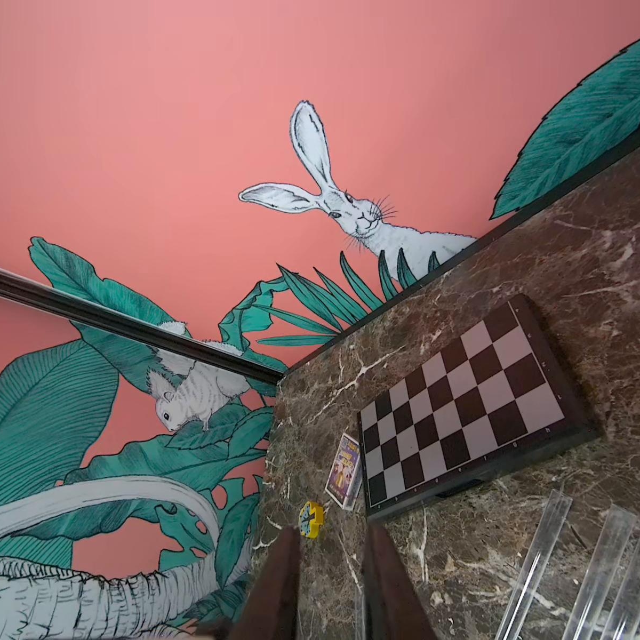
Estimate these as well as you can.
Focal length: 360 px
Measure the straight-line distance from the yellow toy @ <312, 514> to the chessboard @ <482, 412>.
13.7 inches
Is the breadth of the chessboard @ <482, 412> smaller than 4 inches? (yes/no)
no
